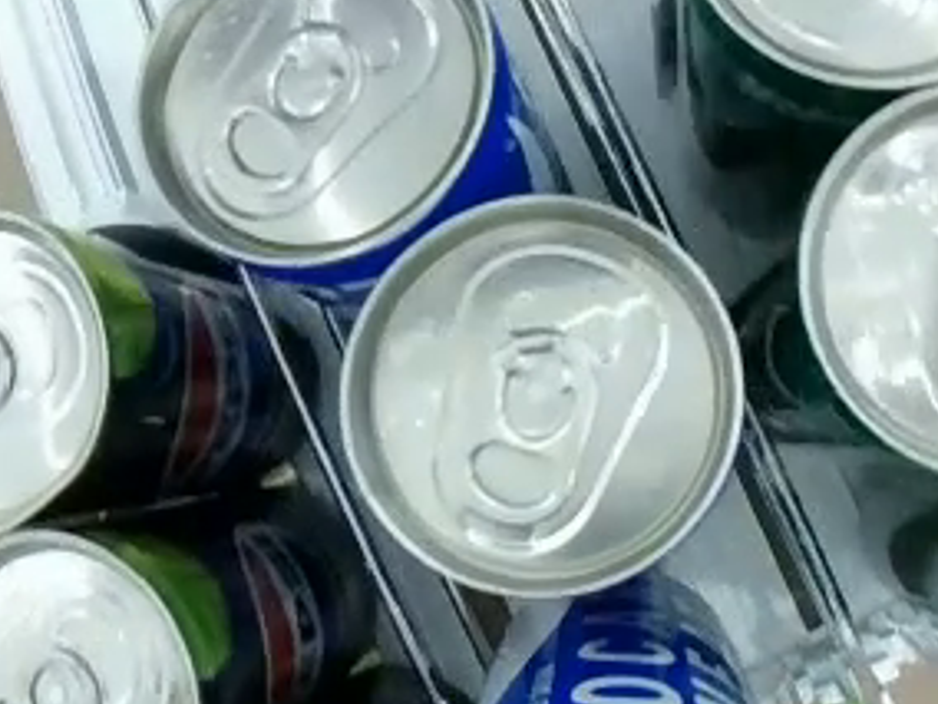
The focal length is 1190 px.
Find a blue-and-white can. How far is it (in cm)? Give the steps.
Pixel: (331, 107)
Endpoints: (167, 197), (488, 12)
Span in the image = sqrt((488 - 167)^2 + (197 - 12)^2) = 370 px
Actual span: about 5.1 cm
Depth = focal length * actual span / span in the image = 1190 * 5.1 / 370 = 16.4 cm
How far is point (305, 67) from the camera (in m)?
0.154
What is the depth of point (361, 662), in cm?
27.1
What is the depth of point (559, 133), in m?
0.289
